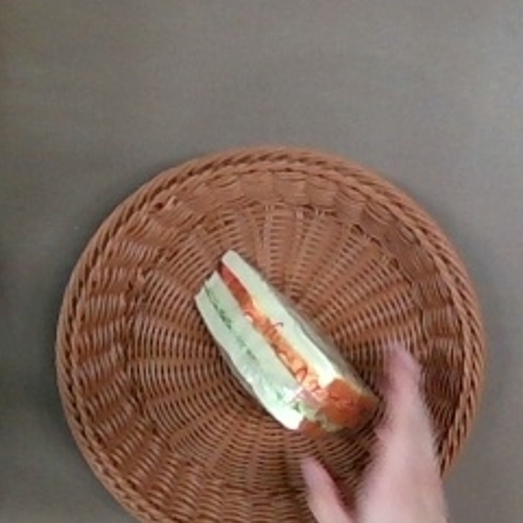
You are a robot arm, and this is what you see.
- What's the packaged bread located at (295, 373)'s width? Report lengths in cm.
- 5.7cm
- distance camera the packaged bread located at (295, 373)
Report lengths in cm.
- 52.4cm
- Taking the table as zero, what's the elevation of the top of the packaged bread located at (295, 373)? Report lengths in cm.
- 12.4cm
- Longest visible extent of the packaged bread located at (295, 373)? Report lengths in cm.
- 14.6cm
